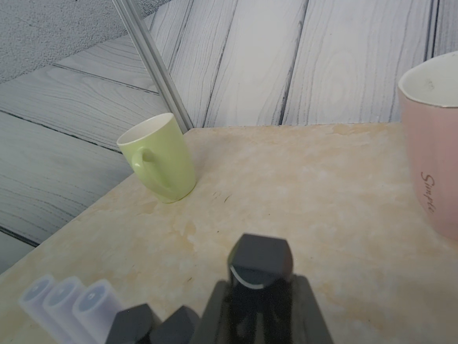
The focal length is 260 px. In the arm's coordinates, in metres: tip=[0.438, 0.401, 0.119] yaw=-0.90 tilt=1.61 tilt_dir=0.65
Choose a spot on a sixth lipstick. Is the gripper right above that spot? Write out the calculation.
Sixth lipstick: pixel (260, 261)
Going straight down, the gripper lands at: (255, 285)
Gap right in the image ~ 0.007 m
Gap up in the image ~ -0.004 m
Image right, in the arm's axes = (cos(yaw), sin(yaw)) = (cos(-0.90), sin(-0.90)) = (0.622, -0.783)
Image up, in the arm's axes = (-sin(yaw), cos(yaw)) = (0.783, 0.622)
Move = gap right * image right + gap up * image up = 0.007 * (0.622, -0.783) + (-0.004) * (0.783, 0.622) = (0.001, -0.008) m
New position = tip + move = (0.438, 0.401) + (0.001, -0.008) = (0.439, 0.393) m
Length of the move = sqrt(0.001**2 + (-0.008)**2) = 0.008 m
Lined up (within 0.02 m)? 0.008 < 0.02, so yes
